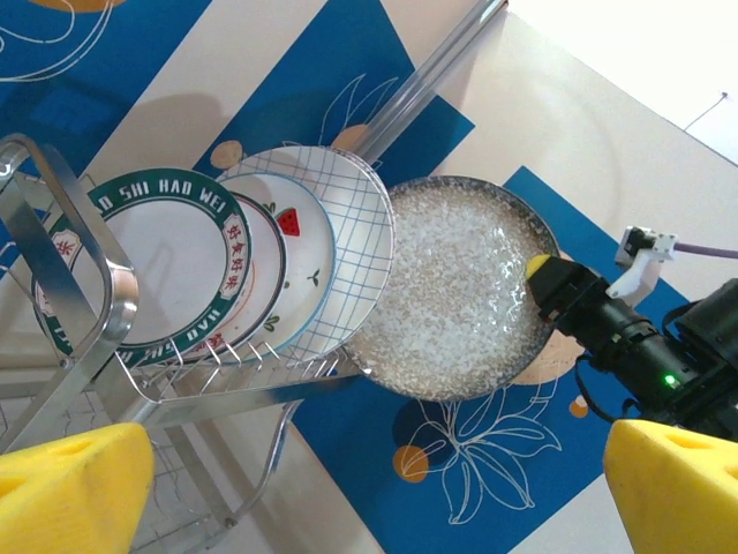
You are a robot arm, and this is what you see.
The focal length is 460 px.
<question>I want to know how far the point at (416, 184) is from the camera.</question>
<answer>57.5 centimeters</answer>
<question>How far from the camera would you say the point at (35, 47) is?</question>
<answer>41.3 centimeters</answer>
<question>From where the camera stands, is the point at (597, 263) or the point at (70, 374) closer?</question>
<answer>the point at (70, 374)</answer>
<question>The point at (453, 218) is it farther from camera than the point at (82, 347)?</question>
<answer>yes</answer>
<question>Tell me how far into the scene the point at (539, 37) sits, measured from the camera.</question>
<answer>77.0 centimeters</answer>
<question>Find the real distance, not the image one, between the point at (539, 37) and the point at (82, 347).</question>
<answer>81.6 centimeters</answer>
